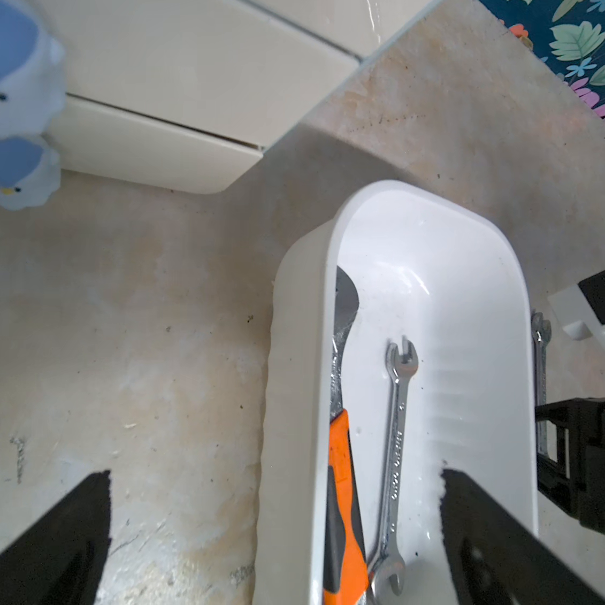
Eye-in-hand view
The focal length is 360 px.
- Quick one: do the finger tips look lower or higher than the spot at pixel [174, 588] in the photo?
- The finger tips are higher in the photo.
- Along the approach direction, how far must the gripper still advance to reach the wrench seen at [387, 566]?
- 0.057 m from the fingertips.
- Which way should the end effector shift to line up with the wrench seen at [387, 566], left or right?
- Hmm, right.
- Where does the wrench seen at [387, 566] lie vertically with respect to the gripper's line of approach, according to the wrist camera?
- Roughly 0.148 m down.
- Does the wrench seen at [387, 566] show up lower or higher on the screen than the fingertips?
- The wrench seen at [387, 566] is lower in the frame.
